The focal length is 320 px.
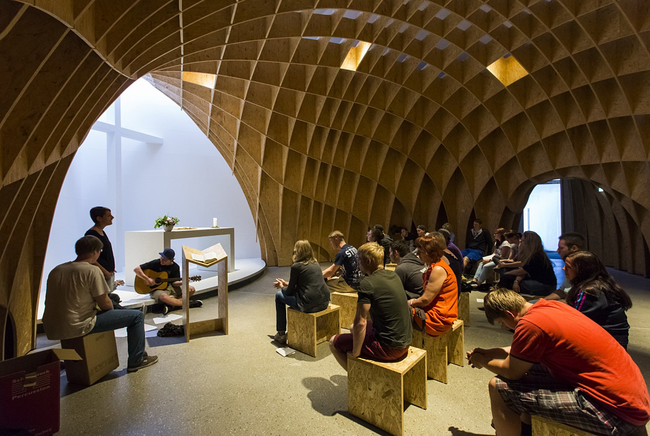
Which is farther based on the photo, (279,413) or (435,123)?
(435,123)

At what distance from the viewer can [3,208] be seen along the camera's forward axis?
4105mm

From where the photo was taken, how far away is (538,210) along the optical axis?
1866cm

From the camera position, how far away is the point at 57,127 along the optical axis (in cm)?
458

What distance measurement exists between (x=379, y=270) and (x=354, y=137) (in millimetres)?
11621

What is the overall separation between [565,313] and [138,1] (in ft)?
19.7

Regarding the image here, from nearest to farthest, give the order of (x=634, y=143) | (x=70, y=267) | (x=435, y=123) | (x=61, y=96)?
(x=70, y=267), (x=61, y=96), (x=634, y=143), (x=435, y=123)

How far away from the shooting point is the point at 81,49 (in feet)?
13.8

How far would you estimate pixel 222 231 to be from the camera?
11320 mm

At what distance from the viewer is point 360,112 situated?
13.1 meters

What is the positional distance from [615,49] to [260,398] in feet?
35.7

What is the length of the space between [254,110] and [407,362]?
37.6 feet

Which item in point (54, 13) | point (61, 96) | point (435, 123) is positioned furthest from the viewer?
point (435, 123)

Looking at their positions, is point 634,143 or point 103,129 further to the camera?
point 103,129

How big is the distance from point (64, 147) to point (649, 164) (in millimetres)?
13321

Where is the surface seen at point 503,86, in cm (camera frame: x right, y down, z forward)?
(574, -423, 1044)

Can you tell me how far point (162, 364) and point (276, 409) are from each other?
213 cm

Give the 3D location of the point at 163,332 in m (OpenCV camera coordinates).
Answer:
(-2.85, 2.02, 5.74)

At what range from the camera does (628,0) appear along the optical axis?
6.71m

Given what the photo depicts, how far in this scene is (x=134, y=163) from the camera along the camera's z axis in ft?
51.3

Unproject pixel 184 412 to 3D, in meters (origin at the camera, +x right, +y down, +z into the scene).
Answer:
(-1.53, 2.11, 3.53)

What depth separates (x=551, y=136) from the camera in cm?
1102

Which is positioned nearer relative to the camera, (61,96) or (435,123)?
(61,96)
